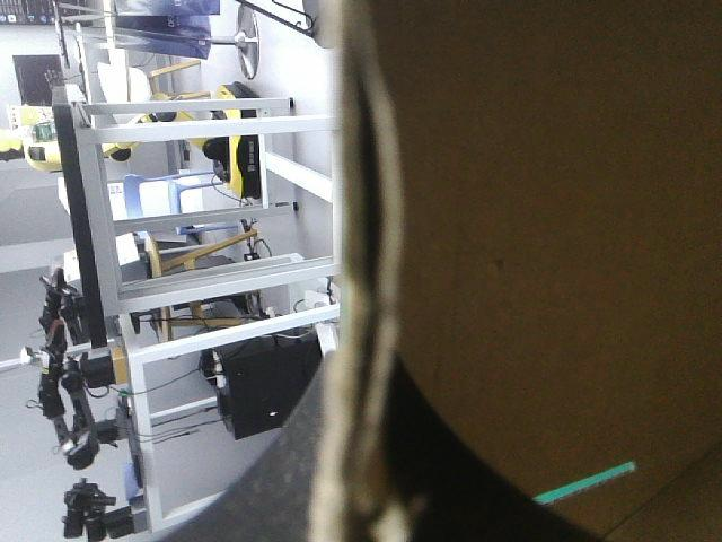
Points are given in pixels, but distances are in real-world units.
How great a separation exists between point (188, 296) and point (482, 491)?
2430 millimetres

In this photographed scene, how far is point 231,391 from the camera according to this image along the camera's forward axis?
2523mm

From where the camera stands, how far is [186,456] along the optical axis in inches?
125.25

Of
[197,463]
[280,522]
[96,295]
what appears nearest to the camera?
[280,522]

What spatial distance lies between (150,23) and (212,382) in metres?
1.74

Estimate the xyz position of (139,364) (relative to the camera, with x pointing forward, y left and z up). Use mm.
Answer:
(2139, 825, -460)

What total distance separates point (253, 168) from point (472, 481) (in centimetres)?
424.2

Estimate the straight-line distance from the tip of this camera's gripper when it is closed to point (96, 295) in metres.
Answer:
2.15

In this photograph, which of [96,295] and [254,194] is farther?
[254,194]

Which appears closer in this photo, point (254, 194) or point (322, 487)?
point (322, 487)

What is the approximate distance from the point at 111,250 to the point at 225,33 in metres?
3.11

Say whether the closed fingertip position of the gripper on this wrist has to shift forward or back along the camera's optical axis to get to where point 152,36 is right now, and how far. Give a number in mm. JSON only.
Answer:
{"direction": "forward", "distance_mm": 2642}

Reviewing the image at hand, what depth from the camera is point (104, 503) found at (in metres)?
2.15

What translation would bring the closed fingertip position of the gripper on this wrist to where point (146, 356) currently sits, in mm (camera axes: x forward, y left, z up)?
(2047, 812, -404)

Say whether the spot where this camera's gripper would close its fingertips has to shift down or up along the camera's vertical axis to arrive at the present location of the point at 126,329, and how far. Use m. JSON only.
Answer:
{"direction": "down", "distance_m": 0.308}

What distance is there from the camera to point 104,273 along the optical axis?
6.865 ft

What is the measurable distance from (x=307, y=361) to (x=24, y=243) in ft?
9.30

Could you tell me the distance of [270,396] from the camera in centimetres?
265.9

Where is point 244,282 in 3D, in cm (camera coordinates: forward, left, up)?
(252.9, 50.7, -17.8)

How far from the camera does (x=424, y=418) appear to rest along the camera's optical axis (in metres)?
0.09

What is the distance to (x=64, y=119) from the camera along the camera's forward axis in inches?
75.22

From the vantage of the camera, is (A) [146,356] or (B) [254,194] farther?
(B) [254,194]

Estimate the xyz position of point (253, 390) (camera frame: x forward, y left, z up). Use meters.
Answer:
(2.595, 0.477, -0.681)

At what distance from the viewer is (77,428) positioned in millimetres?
2303

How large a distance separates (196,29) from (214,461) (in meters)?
2.38

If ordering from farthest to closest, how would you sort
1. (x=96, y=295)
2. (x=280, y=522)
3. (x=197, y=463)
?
(x=197, y=463) → (x=96, y=295) → (x=280, y=522)

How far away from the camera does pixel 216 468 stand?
10.770 feet
